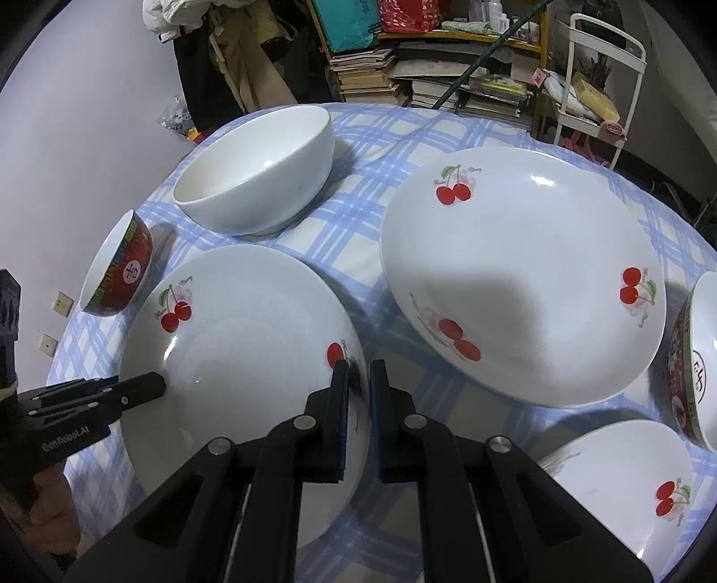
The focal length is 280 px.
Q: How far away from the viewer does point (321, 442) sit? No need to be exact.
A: 7 centimetres
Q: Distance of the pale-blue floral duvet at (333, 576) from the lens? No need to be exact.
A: No pale-blue floral duvet in view
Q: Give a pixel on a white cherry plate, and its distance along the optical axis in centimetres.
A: (242, 354), 16 centimetres
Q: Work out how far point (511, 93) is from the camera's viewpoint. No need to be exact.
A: 55 centimetres
